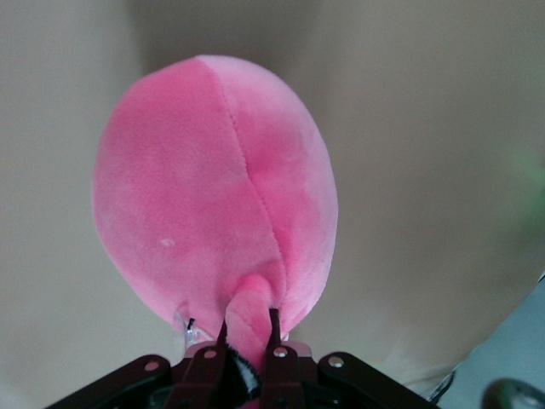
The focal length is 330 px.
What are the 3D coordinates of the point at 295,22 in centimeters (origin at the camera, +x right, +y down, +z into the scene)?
(1.9, -16.6, 29.6)

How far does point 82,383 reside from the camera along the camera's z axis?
55.7cm

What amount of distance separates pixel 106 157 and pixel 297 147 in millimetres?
100

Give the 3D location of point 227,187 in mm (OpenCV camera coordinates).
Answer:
(-23, -9, 159)

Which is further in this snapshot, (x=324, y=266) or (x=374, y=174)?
(x=374, y=174)

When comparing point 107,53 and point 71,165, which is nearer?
point 107,53

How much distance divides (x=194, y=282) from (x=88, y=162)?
0.788 ft

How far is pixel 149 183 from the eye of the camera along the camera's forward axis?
6.38 inches

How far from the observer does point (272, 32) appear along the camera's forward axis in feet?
0.975

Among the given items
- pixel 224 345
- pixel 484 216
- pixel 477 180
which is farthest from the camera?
pixel 484 216

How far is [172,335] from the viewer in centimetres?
53.8

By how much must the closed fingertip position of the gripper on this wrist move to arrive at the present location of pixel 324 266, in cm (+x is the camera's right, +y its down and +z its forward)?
(3.8, -2.7, 1.6)

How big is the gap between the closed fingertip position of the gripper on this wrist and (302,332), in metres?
0.510

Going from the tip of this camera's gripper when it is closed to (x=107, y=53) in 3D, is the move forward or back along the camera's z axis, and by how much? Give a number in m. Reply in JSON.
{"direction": "forward", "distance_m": 0.111}

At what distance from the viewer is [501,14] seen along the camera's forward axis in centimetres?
34.1

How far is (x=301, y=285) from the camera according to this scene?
0.163 metres

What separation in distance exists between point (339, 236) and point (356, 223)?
0.103 feet

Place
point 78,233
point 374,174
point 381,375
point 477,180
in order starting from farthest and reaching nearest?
point 477,180 > point 374,174 > point 78,233 > point 381,375

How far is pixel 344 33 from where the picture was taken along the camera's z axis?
12.33 inches

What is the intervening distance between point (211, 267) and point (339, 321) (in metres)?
0.551

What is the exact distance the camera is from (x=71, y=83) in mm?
282

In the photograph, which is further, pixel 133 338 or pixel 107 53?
pixel 133 338

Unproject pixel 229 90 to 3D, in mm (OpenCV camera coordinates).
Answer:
(-23, -58, 167)

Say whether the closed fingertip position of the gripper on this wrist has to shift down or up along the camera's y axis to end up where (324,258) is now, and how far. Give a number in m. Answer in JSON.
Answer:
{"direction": "up", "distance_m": 0.031}

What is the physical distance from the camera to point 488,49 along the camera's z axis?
1.187 ft

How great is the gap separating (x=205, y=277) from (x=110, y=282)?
1.116 ft

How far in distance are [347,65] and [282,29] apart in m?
0.078
